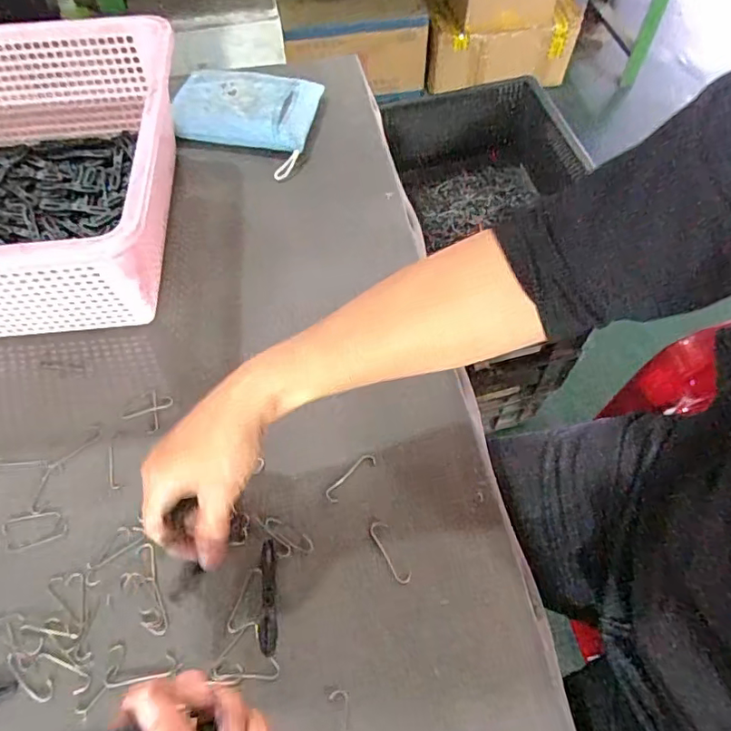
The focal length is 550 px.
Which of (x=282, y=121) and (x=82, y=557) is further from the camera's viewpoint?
(x=282, y=121)

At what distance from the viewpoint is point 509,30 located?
1.706 metres

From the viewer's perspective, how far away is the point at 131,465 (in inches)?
16.43

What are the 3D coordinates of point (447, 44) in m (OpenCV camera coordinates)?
(0.257, -1.004, 1.719)

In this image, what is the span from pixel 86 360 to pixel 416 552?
0.317 metres

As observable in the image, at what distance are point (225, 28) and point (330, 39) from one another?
13.76 inches

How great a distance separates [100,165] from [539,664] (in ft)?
1.975

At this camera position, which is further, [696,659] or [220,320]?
[220,320]

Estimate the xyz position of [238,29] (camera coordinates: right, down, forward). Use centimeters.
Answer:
(-33.1, -88.0, 143.8)

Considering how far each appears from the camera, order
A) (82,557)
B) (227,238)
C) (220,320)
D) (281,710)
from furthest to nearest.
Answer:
(227,238), (220,320), (82,557), (281,710)

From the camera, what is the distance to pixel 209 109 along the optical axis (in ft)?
2.016

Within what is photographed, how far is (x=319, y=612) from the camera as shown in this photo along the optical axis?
36.1cm

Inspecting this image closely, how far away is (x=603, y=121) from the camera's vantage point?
2034 mm

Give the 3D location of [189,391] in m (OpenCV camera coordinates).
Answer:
(-0.145, 0.021, 0.451)

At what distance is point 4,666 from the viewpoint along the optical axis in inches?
13.68

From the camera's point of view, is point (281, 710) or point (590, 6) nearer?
point (281, 710)

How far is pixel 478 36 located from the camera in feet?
5.492

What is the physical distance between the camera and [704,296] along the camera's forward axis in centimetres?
34.6

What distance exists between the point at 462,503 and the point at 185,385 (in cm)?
24.0

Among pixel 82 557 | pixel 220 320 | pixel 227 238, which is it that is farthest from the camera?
pixel 227 238

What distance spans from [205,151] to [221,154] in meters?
0.022

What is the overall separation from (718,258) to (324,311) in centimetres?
30.4

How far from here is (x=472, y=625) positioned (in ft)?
1.166
